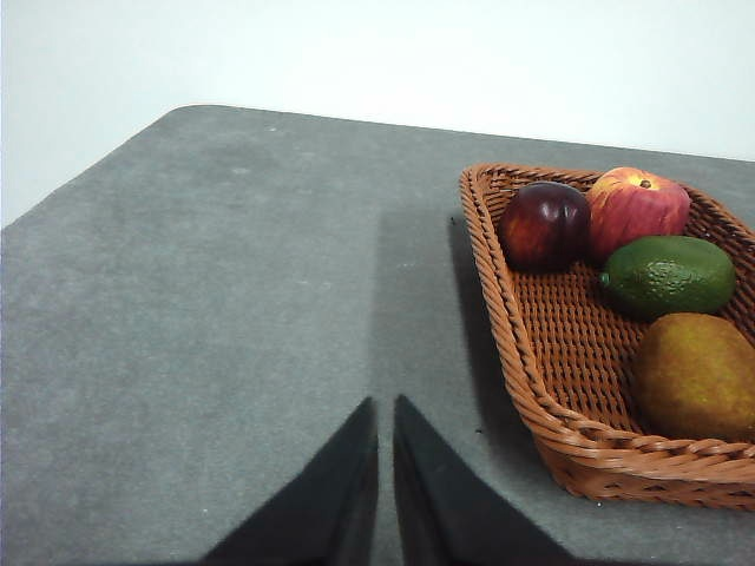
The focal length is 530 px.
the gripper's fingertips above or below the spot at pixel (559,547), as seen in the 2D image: above
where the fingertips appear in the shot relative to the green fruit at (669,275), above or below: below
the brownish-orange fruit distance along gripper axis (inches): 4.2
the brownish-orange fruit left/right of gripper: right
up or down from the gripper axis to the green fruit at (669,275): down
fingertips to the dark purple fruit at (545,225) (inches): 10.6
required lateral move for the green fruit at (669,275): right
